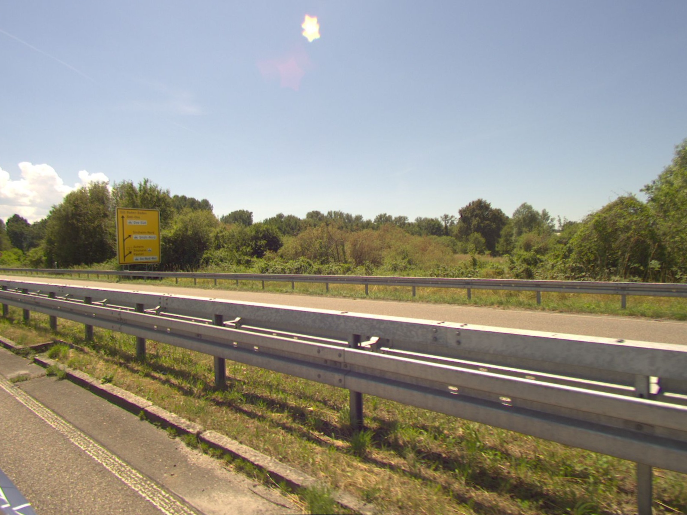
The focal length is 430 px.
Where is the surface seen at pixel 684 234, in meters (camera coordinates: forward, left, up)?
(14.15, -10.88, 0.70)

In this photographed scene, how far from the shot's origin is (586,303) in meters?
12.3

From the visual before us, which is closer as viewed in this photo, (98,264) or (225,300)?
(225,300)

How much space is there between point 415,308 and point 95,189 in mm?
49291

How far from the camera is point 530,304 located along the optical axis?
12.6 metres

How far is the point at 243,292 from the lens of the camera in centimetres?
2000

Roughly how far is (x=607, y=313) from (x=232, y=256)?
2693 cm

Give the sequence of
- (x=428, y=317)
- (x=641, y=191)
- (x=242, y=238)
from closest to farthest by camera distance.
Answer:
(x=428, y=317)
(x=641, y=191)
(x=242, y=238)

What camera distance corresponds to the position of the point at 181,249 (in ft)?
114

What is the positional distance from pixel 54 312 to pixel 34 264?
2130 inches

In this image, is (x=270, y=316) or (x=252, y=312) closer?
(x=270, y=316)

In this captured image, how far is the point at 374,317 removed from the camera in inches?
436

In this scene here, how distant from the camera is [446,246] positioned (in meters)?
46.1

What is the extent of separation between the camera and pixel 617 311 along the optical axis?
1080 cm

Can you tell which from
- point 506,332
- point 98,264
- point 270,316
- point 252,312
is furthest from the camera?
point 98,264

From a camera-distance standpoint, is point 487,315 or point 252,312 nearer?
point 487,315

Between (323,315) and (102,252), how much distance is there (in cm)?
4350

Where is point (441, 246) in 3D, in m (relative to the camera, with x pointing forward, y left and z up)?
(46.93, -10.58, 1.13)

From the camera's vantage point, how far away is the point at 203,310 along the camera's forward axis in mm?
13436

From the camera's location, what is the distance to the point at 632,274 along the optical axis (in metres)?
14.4

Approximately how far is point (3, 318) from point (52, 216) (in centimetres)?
4068

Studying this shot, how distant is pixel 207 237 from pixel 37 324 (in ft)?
81.4

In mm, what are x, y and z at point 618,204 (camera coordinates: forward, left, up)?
(15160, -9469, 1772)
